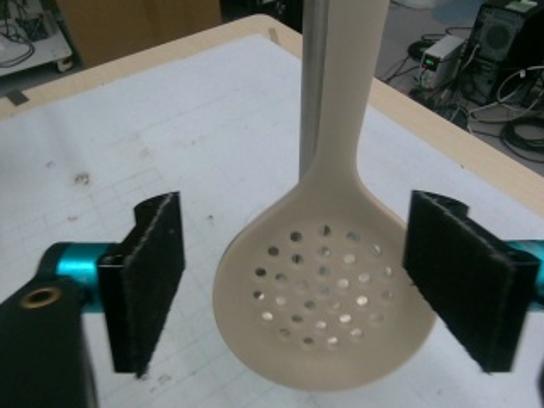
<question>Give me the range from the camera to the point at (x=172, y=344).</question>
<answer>26.4 cm, roughly.</answer>
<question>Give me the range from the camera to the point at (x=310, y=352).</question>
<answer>17.8 cm, roughly.</answer>
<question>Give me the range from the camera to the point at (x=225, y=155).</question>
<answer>40.0 cm, roughly.</answer>
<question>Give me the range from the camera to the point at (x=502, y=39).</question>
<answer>135.0 cm, roughly.</answer>
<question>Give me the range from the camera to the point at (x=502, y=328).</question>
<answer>7.1 cm, roughly.</answer>
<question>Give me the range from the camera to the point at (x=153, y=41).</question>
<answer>181.6 cm, roughly.</answer>
